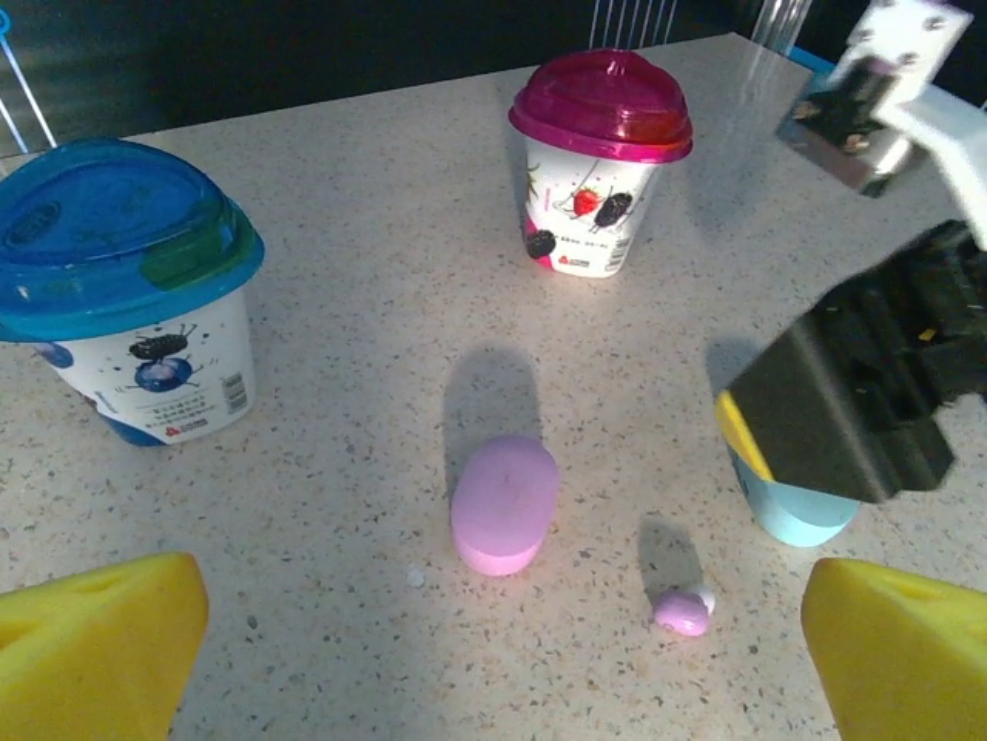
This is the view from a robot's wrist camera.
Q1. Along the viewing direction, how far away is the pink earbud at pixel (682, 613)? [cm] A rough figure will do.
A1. 23 centimetres

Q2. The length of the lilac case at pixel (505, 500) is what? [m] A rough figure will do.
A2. 0.06 metres

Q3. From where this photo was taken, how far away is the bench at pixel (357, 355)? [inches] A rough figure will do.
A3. 13 inches

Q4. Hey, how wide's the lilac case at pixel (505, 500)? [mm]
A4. 41 millimetres

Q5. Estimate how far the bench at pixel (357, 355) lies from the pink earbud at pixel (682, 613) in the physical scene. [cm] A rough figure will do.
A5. 20 centimetres

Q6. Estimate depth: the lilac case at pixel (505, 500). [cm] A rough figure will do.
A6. 24 centimetres

